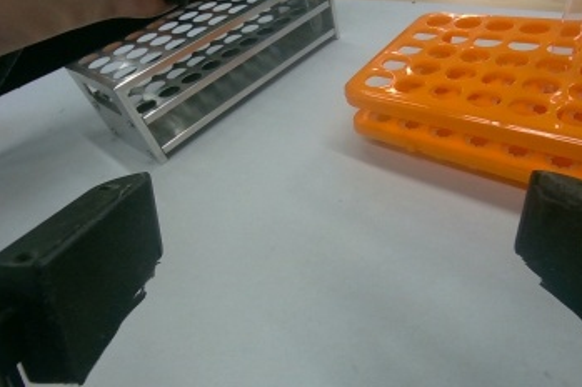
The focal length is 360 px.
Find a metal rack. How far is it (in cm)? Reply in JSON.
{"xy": [170, 75], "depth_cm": 30.1}
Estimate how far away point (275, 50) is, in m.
0.358
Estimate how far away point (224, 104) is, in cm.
32.8
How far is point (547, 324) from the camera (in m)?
0.155
